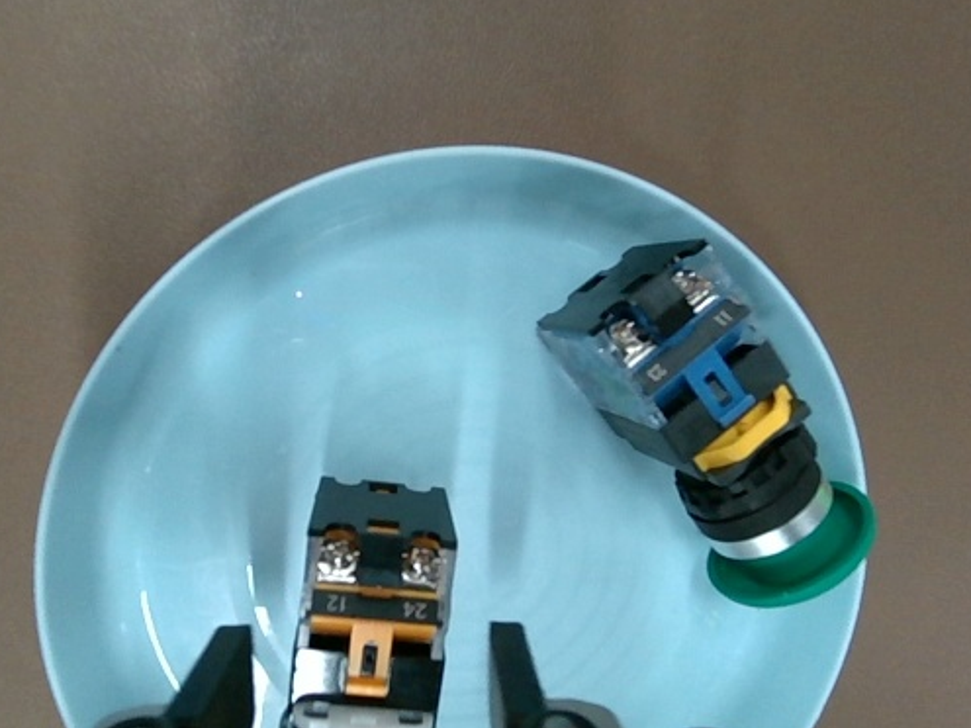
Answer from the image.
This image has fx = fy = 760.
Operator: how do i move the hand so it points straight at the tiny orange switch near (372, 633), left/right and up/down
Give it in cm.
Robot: Jog 0.2 cm right and 1.7 cm up.
